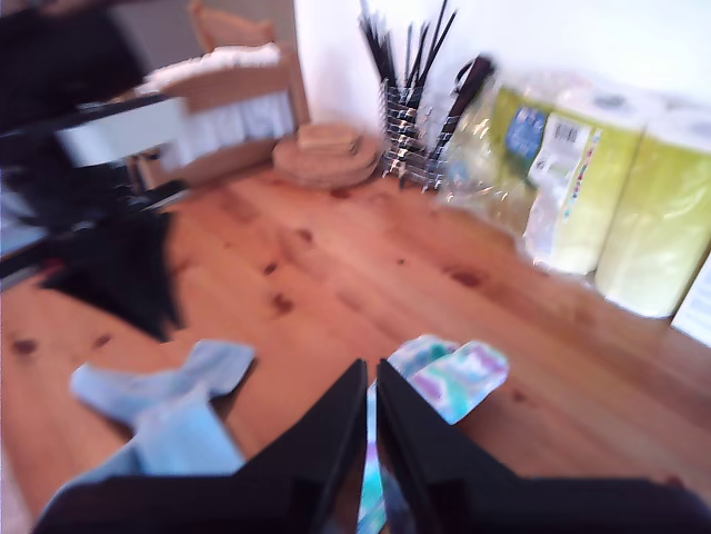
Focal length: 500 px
Question: Can you tell how far the spot at column 609, row 67 is from the camera (cm)? Digits only.
Answer: 63.2

Question: Can you tell how far the spot at column 622, row 150 is from the camera (cm)? Digits only.
Answer: 54.1

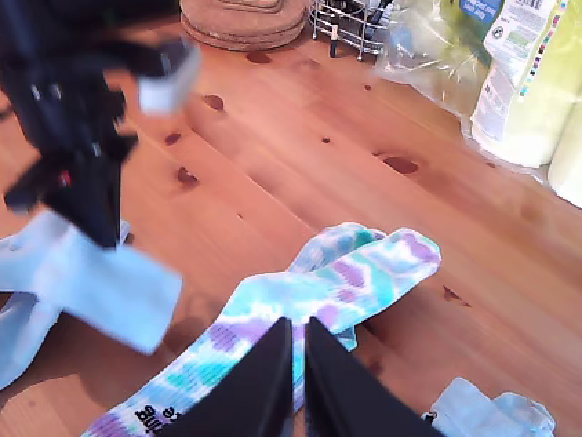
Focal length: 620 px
Question: Can you tell how far the spot at column 33, row 95 is from the camera (cm)? Digits only.
Answer: 37.8

Question: Can you tell how far the spot at column 58, row 366 is from the camera (cm)? Digits only.
Answer: 48.1

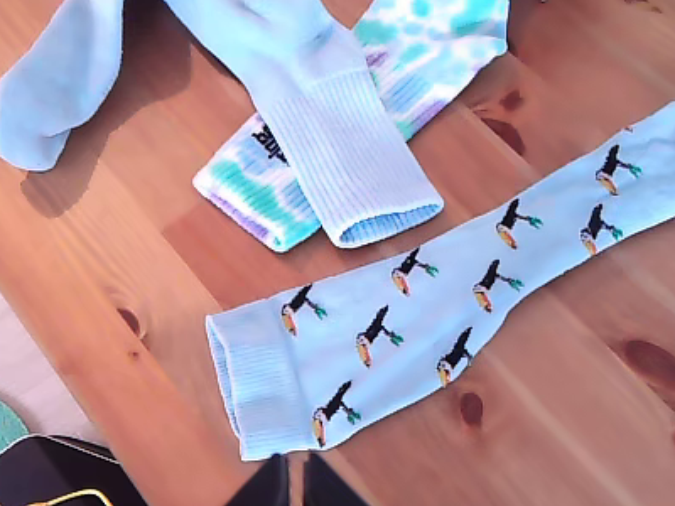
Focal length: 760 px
Question: Can you tell how far the spot at column 367, row 473 is from the camera (cm)? Digits only.
Answer: 35.6

Question: Can you tell how far the spot at column 286, row 356 is from the camera (cm)? Digits only.
Answer: 37.1

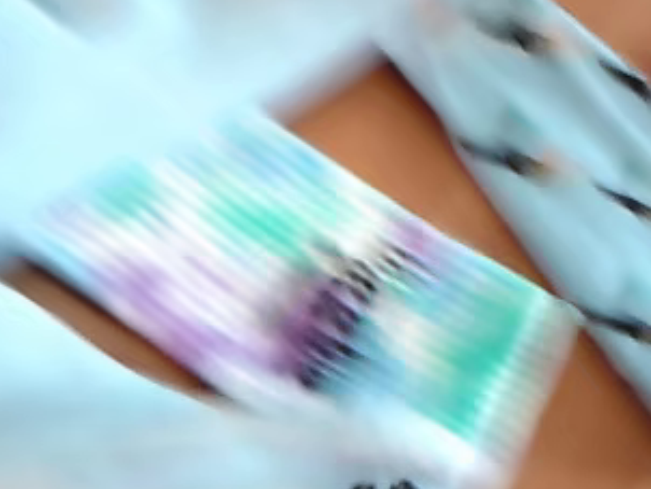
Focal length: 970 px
Question: Can you tell how far the spot at column 190, row 117 is from the camera (cm)? Digits only.
Answer: 27.5

Question: Can you tell how far the spot at column 539, row 317 is from the camera (cm)? Digits only.
Answer: 26.5

